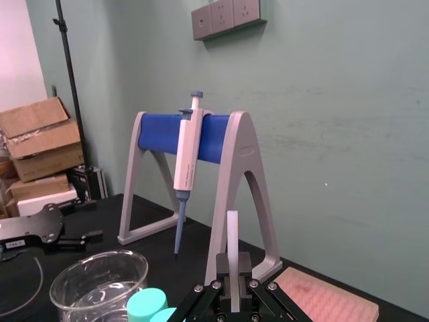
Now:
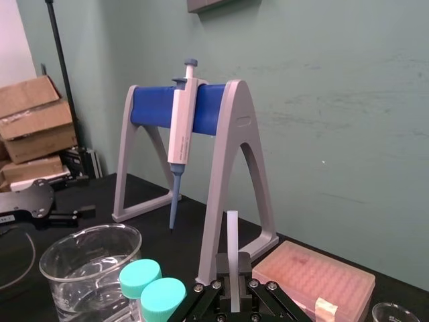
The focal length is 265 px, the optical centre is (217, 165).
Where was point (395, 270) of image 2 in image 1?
[402, 296]
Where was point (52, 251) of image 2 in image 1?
[61, 278]
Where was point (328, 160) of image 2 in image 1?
[331, 183]
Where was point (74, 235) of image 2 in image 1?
[83, 262]
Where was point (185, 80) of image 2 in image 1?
[191, 111]
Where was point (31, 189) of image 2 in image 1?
[42, 214]
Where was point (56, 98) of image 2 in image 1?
[65, 118]
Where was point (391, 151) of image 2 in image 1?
[393, 175]
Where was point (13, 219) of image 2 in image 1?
[23, 243]
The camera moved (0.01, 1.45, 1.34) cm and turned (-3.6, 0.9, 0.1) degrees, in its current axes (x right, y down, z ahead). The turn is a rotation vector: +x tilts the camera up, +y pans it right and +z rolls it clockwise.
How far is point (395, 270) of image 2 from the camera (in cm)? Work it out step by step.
Same point in image 1: (402, 296)
Lens distortion: small
With the camera's turn undone = (402, 296) rotated by (3.6, -0.9, -0.1) degrees = (391, 274)
Parallax in x = 391 - 395 = -4 px, too small to triangulate
Depth ~ 62.8 cm
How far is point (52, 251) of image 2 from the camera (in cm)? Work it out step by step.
Same point in image 1: (61, 278)
Lens distortion: small
With the camera's turn undone = (61, 278) rotated by (3.6, -0.9, -0.1) degrees = (59, 260)
Parallax in y = 260 - 251 = 9 px, too small to triangulate
Depth ~ 26.7 cm
